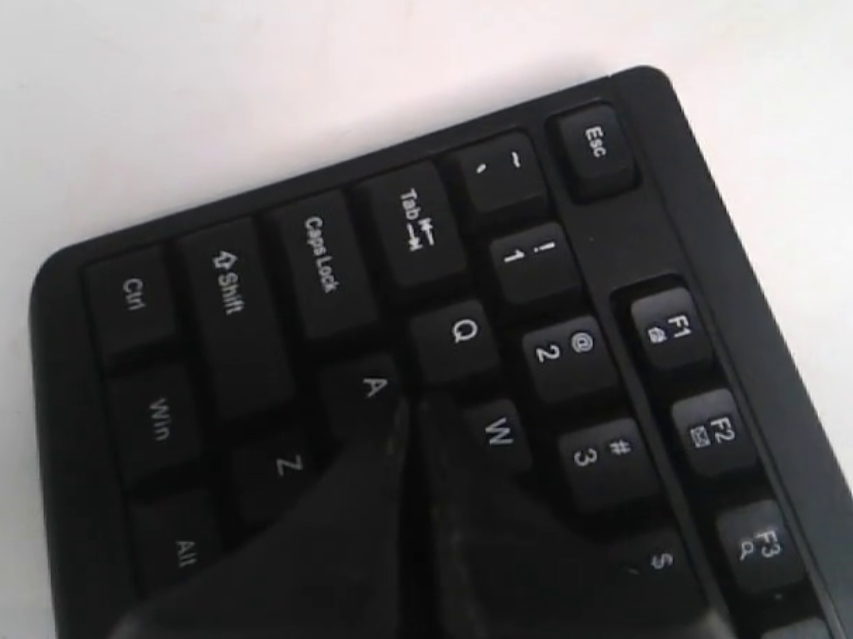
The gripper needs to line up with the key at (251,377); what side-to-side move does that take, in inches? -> 1.2 inches left
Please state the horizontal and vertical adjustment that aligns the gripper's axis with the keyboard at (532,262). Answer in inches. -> 0.9 inches right, then 1.3 inches up
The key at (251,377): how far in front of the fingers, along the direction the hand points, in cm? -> 1.5 centimeters
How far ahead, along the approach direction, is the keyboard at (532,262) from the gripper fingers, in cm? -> 2.3 centimeters
